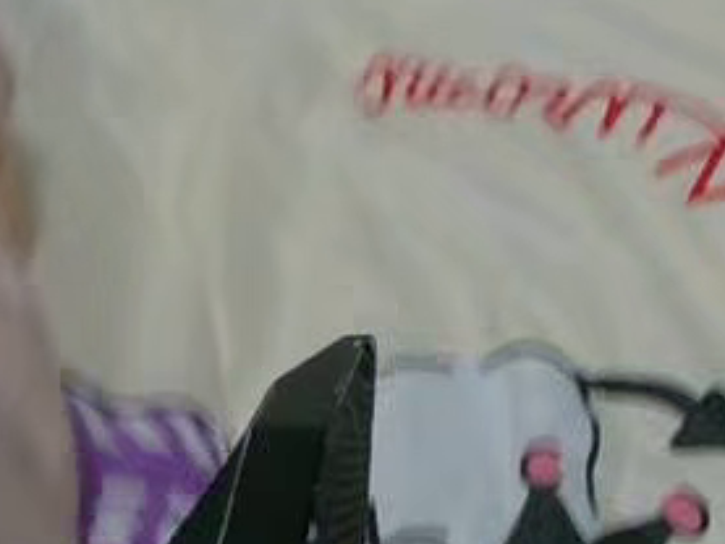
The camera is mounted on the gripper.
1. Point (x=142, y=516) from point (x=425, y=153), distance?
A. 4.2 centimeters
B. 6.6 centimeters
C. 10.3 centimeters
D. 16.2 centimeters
D
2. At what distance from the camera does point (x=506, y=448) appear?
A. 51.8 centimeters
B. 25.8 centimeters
B
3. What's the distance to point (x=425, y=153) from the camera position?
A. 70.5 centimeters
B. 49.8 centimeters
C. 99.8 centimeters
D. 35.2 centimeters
D
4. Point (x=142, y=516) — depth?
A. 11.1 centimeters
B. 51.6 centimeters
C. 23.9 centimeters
C
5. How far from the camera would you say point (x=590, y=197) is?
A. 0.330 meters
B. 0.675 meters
A
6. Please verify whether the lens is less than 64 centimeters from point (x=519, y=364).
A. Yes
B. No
A
